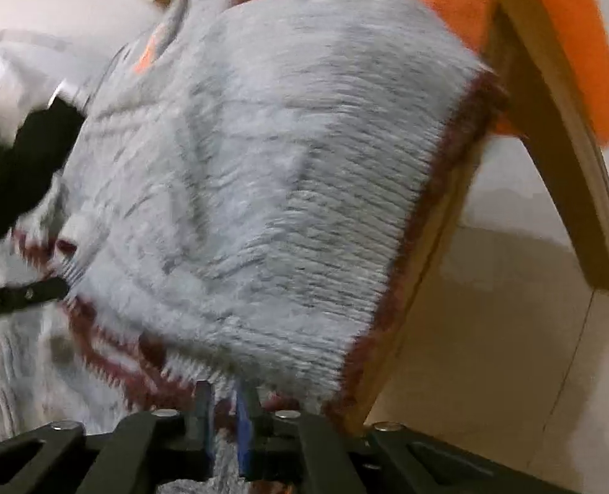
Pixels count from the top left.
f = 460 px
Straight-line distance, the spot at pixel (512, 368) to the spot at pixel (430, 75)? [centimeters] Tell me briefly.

Just about 74.2 cm.

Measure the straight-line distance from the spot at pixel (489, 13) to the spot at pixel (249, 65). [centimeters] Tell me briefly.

Close to 17.5 cm.

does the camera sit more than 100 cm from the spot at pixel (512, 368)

no

